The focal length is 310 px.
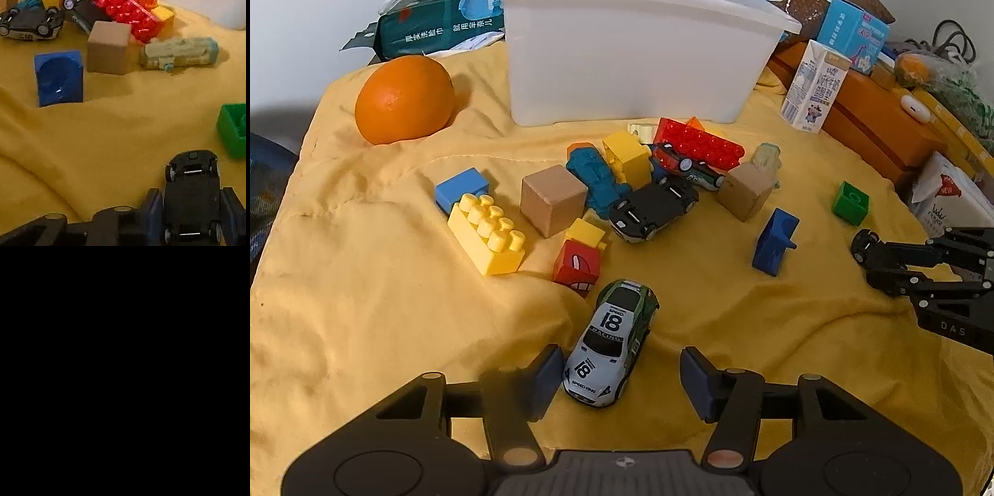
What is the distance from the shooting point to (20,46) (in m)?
0.250

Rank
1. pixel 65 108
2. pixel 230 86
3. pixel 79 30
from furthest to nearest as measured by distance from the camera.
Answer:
pixel 79 30 → pixel 230 86 → pixel 65 108

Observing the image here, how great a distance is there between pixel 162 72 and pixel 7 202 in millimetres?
147

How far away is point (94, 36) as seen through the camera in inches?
8.71

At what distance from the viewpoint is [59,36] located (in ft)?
0.852

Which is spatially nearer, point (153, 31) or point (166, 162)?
point (166, 162)

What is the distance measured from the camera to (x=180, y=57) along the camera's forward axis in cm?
23.6

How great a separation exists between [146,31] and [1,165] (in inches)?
6.09

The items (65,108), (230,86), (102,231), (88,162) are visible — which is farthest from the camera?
(230,86)

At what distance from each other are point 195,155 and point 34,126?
0.333 ft

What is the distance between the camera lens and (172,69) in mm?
239

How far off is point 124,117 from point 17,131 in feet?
0.229

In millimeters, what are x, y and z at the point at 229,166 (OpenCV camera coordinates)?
(63, 26, 177)

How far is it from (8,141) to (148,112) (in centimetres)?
9.3

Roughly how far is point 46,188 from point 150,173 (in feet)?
0.195

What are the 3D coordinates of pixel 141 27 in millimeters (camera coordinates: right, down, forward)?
(14, -80, 253)

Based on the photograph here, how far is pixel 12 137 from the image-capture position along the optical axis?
0.608 feet

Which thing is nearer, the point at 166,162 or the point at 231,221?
the point at 231,221

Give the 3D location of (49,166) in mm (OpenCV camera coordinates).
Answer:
(-42, 24, 174)

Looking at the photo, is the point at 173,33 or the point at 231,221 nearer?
the point at 231,221

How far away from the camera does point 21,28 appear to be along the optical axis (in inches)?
9.59

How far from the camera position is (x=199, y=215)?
12.6cm

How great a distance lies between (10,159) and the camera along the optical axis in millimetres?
175
